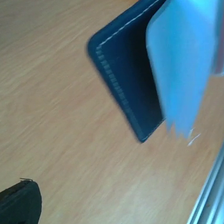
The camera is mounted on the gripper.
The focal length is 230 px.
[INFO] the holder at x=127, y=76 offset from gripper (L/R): Left by 9 mm
